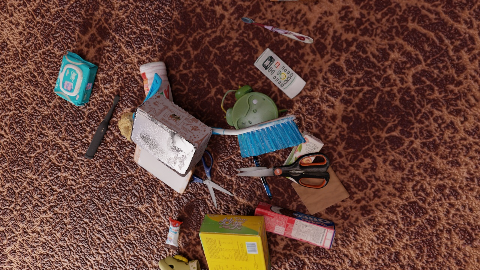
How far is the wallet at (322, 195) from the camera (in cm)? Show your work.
Edges: (301, 199), (339, 180)
True size across the line of sight ~ 11.1 cm
Size in the image = sqrt((339 - 301)**2 + (199 - 180)**2) = 42 px
Focal length ~ 340 px
Depth = focal length * true size / size in the image = 340 * 11.1 / 42 = 89.9 cm
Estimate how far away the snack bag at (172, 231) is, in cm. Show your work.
Edges: (175, 220), (170, 248)
True size across the line of sight ~ 8.5 cm
Size in the image = sqrt((175 - 170)**2 + (248 - 220)**2) = 28 px
Depth = focal length * true size / size in the image = 340 * 8.5 / 28 = 103.2 cm
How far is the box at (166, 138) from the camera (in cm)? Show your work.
Edges: (135, 115), (200, 159)
True size across the line of sight ~ 20.3 cm
Size in the image = sqrt((200 - 135)**2 + (159 - 115)**2) = 78 px
Depth = focal length * true size / size in the image = 340 * 20.3 / 78 = 88.5 cm
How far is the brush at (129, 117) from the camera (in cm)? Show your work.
Edges: (156, 73), (124, 136)
True size across the line of sight ~ 18.6 cm
Size in the image = sqrt((156 - 124)**2 + (136 - 73)**2) = 71 px
Depth = focal length * true size / size in the image = 340 * 18.6 / 71 = 89.1 cm
